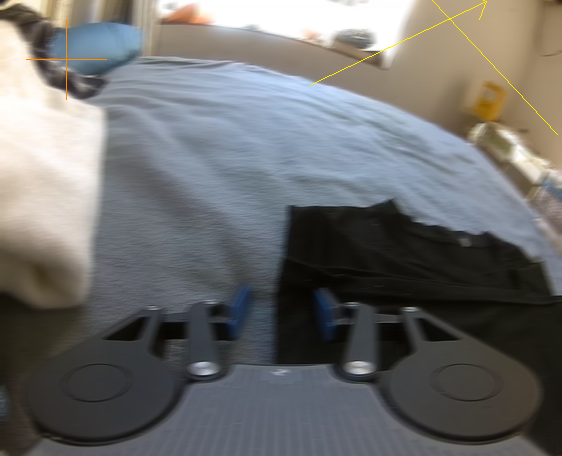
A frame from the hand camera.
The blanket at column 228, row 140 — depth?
It's roughly 28.8 centimetres from the lens.
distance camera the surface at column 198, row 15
The surface at column 198, row 15 sits about 106.8 centimetres away.
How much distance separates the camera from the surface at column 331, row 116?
Roughly 46.3 centimetres.
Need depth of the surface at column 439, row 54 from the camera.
It's about 116.2 centimetres away.
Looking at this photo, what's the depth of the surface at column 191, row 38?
112.2 centimetres.
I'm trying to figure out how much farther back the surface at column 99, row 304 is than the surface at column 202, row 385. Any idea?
Just about 6.3 centimetres.
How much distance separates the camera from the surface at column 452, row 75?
The camera is 123.9 centimetres from the surface at column 452, row 75.
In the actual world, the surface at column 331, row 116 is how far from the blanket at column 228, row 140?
roughly 25.9 centimetres
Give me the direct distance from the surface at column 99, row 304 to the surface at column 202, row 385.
Around 10.5 centimetres, point to point.
